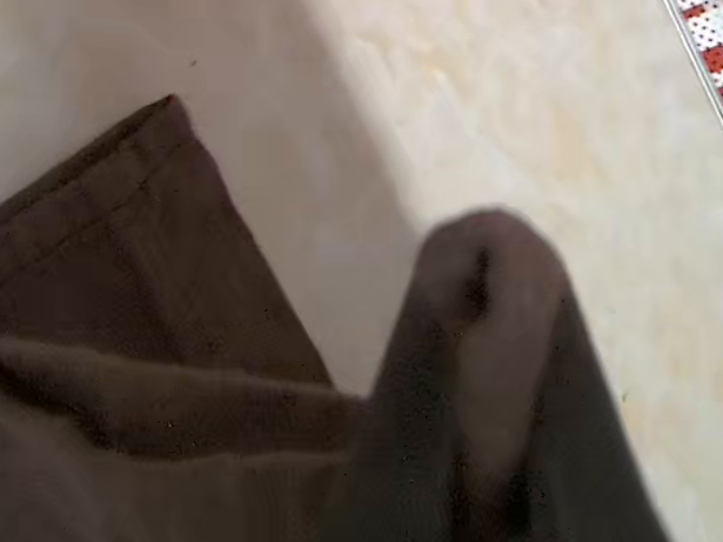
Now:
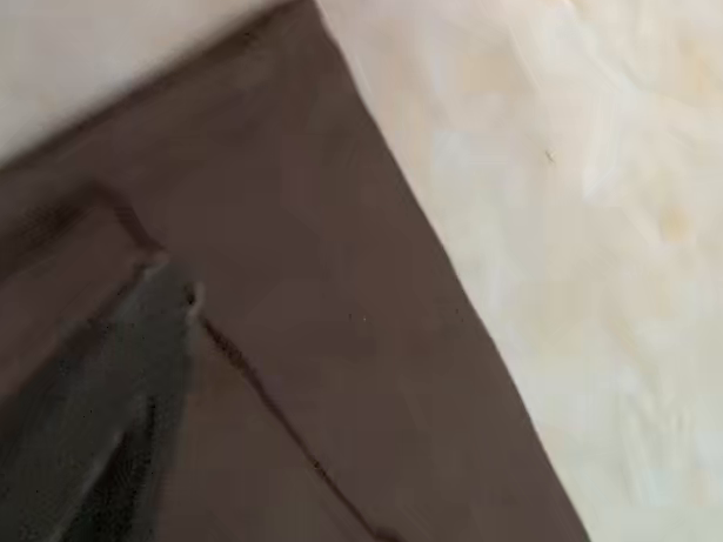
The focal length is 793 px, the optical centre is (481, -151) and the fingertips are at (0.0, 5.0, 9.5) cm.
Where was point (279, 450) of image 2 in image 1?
out of view
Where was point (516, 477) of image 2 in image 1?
out of view
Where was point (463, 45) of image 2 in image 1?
[344, 135]
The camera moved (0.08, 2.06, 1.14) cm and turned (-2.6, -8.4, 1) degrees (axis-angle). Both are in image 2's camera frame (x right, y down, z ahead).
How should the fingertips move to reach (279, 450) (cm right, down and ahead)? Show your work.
In image 1: out of view, so can't triangulate
Depth by eye ≈ 22.2 cm
Right of the camera ≈ -5.7 cm
Down from the camera ≈ 15.8 cm
From the fingertips = (right, down, depth) − fingertips = (-5.7, 15.8, 22.2) − (0.0, 5.0, 9.5) = (-5.7, 10.8, 12.7) cm
Between the fingers? no
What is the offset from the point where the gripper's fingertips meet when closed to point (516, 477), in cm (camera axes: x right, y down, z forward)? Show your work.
In image 1: out of view, so can't triangulate
Depth by eye ≈ 26.9 cm
Right of the camera ≈ 1.2 cm
Down from the camera ≈ 20.0 cm
From the fingertips = (right, down, depth) − fingertips = (1.2, 20.0, 26.9) − (0.0, 5.0, 9.5) = (1.2, 15.0, 17.4) cm
Between the fingers? no
